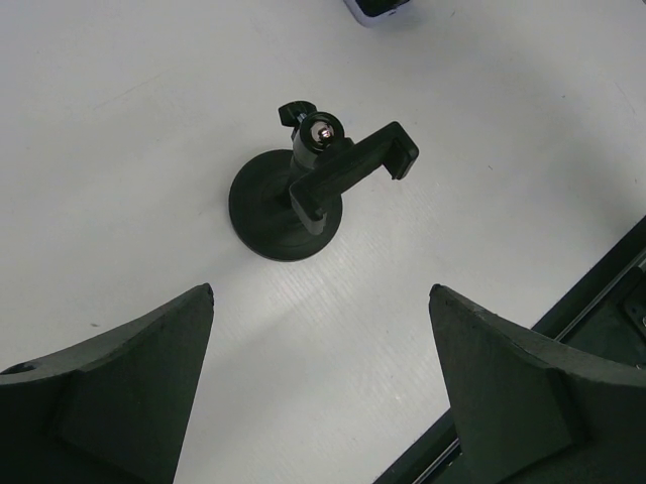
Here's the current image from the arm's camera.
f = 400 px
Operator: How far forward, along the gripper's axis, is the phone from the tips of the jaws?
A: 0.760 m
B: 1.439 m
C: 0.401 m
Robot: C
